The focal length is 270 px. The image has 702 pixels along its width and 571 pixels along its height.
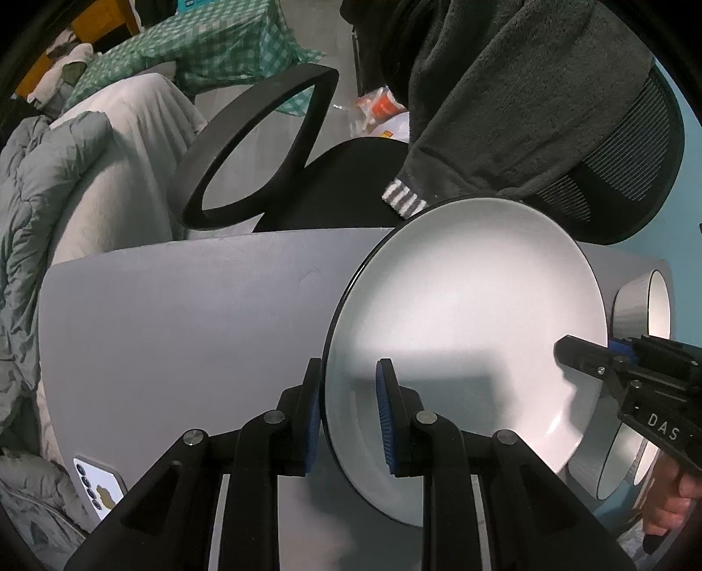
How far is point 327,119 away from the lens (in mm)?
884

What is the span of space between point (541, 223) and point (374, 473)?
0.146m

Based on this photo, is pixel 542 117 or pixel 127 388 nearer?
pixel 127 388

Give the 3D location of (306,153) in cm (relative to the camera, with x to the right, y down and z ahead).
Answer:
(-6.6, -22.3, 37.5)

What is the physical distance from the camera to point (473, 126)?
0.286 m

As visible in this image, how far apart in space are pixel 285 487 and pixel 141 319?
0.144m

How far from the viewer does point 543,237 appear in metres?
0.113

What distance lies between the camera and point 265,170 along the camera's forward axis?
83.7 centimetres

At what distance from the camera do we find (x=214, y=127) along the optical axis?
0.218 metres

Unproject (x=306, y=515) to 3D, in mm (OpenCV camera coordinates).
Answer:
(-29, 149, 137)

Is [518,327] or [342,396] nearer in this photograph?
[342,396]

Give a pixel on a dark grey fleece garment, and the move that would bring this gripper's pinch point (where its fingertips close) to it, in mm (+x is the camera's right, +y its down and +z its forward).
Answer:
(505, 101), offset (196, -279, 98)

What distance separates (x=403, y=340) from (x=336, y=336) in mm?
36

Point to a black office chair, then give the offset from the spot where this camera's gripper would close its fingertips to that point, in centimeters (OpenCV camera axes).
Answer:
(351, 185), offset (0.4, -20.3, 25.1)

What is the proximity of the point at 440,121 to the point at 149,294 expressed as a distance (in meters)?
0.393

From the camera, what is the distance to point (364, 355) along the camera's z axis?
0.114 m

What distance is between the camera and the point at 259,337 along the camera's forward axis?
0.482ft

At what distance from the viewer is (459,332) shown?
130mm

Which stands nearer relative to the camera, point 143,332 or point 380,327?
point 380,327

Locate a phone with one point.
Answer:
(99, 488)
